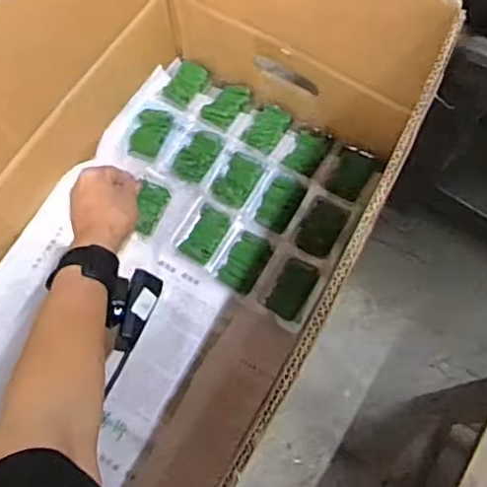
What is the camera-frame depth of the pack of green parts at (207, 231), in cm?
67.5
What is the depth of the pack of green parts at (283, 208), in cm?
68.7
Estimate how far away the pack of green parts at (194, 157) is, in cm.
70.9
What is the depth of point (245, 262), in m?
0.655
